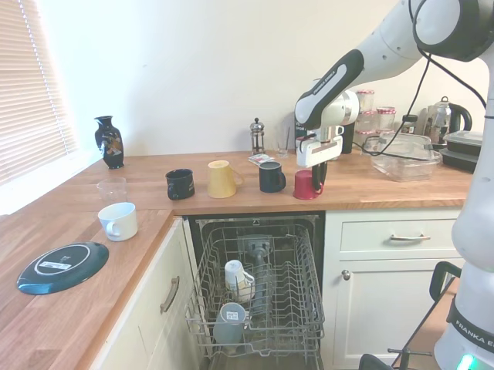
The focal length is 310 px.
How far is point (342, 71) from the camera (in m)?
0.674
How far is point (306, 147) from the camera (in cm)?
90.6
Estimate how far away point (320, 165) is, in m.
0.985
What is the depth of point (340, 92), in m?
0.707
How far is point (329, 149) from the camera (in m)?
0.983
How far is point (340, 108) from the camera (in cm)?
80.2
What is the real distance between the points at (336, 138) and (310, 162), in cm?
12.8
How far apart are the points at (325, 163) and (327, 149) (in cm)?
4.8
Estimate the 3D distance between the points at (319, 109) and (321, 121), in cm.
4.5
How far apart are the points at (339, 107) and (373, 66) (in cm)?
17.3
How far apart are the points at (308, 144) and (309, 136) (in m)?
0.030
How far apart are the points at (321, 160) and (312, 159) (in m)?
0.051
